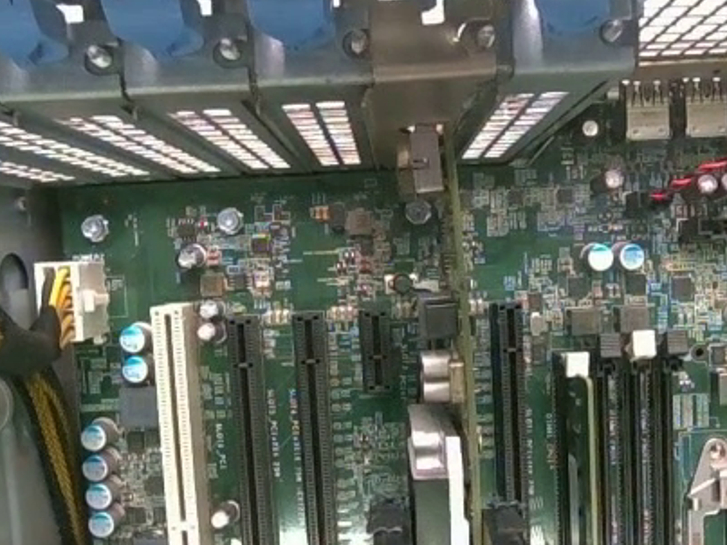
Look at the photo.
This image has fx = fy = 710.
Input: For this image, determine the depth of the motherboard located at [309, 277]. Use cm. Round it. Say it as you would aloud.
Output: Twenty-two centimetres.
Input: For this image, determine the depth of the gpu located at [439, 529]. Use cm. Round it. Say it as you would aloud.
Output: Fourteen centimetres.
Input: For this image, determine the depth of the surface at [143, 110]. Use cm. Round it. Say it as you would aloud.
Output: Thirteen centimetres.
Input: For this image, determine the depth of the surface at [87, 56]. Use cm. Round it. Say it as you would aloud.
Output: Eleven centimetres.
